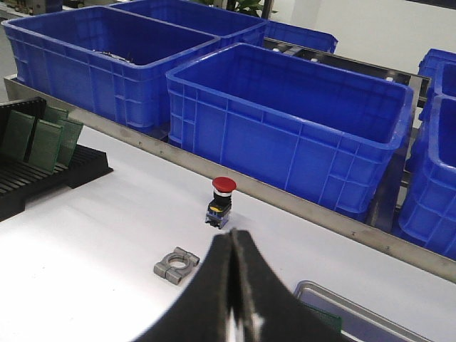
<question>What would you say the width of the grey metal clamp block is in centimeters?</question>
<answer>4.9 cm</answer>
